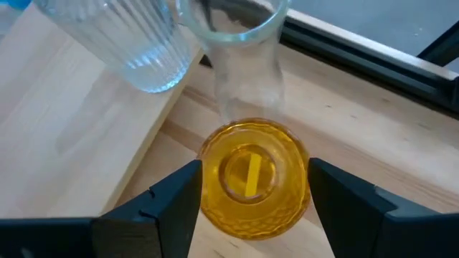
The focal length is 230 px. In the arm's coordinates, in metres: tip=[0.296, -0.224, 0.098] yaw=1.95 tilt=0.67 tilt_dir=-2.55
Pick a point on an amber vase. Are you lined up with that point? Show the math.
Amber vase: at (255, 214)
Where the gripper would land if lowered straight down: (256, 168)
Error right in the picture ~ -0.001 m
Error up in the picture ~ -0.021 m
Picture right, in the arm's axes = (cos(yaw), sin(yaw)) = (cos(1.95), sin(1.95)) = (-0.370, 0.929)
Picture up, in the arm's axes = (-sin(yaw), cos(yaw)) = (-0.929, -0.370)
Move = error right * picture right + error up * picture up = -0.001 * (-0.370, 0.929) + (-0.021) * (-0.929, -0.370) = (0.020, 0.007) m
Goal = tip + move = (0.296, -0.224) + (0.020, 0.007) = (0.316, -0.217) m
Distance to move = sqrt(0.020**2 + 0.007**2) = 0.021 m
Lined up (within 0.02 m)? 0.021 >= 0.02, so no
